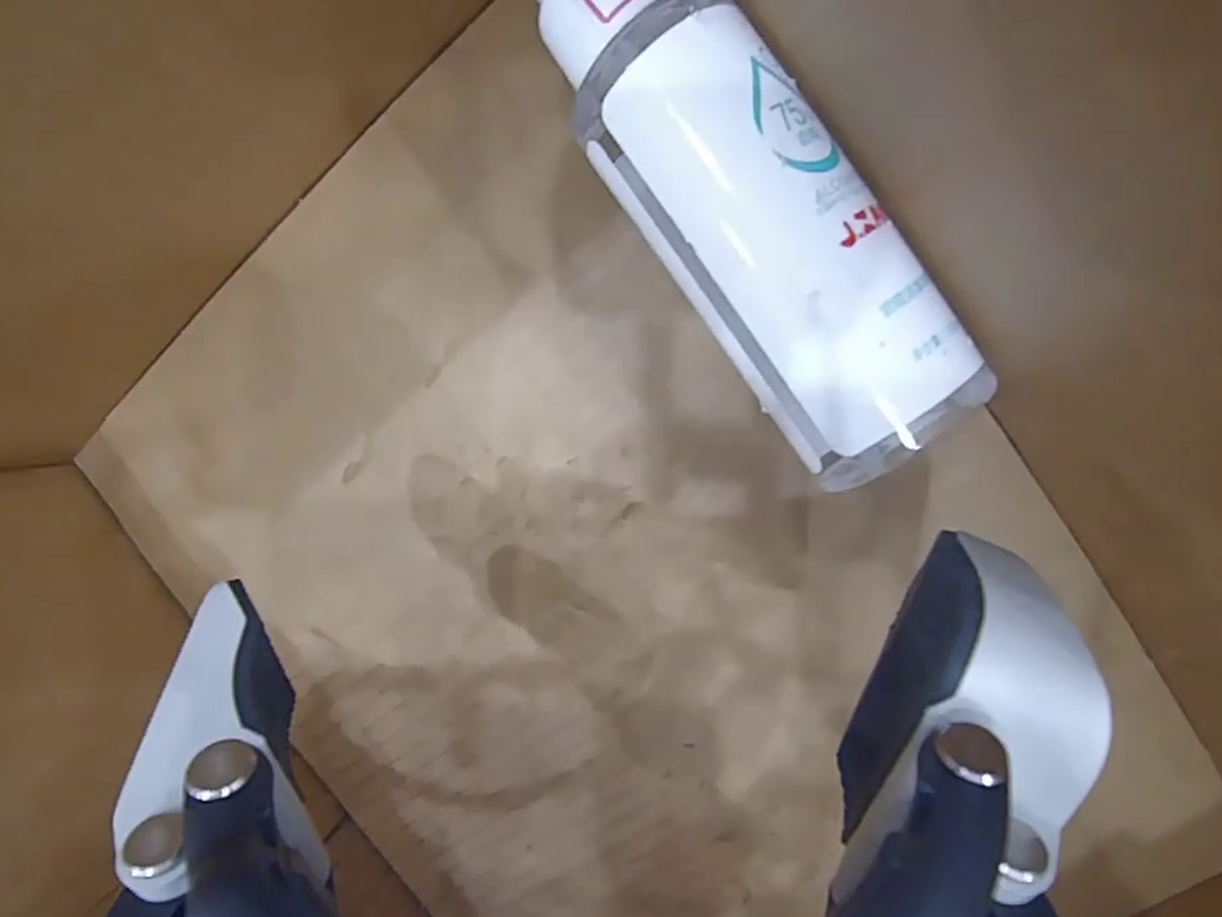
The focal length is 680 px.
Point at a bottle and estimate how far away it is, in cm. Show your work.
Pixel: (703, 137)
Edges: (632, 218), (803, 97)
Size in the image = √((803 - 632)² + (218 - 97)²) = 209 px
Physical size ≈ 3.9 cm
Depth = focal length × physical size / size in the image = 680 × 3.9 / 209 = 12.7 cm
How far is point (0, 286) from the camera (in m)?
0.13
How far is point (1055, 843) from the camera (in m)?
0.08
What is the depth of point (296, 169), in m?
0.17
